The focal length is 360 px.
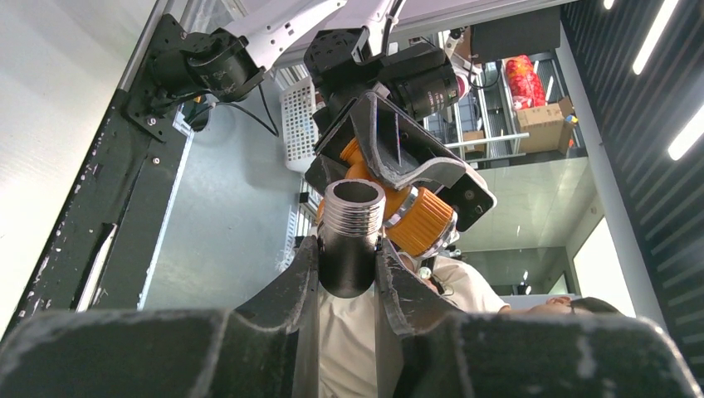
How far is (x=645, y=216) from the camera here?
329.0cm

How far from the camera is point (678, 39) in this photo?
264.4cm

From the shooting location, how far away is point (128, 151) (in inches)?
18.05

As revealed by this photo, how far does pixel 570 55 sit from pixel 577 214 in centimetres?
198.0

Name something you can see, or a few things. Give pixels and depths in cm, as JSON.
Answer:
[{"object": "tap", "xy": [421, 219], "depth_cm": 20.1}]

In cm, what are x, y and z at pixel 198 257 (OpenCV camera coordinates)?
(-24.4, 9.0, 55.9)

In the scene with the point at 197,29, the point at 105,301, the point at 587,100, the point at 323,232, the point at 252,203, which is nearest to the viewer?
the point at 323,232

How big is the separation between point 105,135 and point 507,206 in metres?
4.711

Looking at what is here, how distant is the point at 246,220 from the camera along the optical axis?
0.694 metres

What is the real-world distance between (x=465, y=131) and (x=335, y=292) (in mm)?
4551

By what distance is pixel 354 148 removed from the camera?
0.220m

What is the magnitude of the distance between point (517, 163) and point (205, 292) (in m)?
4.256

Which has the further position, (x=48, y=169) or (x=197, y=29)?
(x=197, y=29)

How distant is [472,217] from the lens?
0.996 ft

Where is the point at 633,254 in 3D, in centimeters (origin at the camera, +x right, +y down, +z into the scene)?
(270.1, 52.0, 341.7)

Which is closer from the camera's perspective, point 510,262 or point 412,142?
point 412,142

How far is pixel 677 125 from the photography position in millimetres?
2745

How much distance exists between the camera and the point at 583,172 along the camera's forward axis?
13.511ft
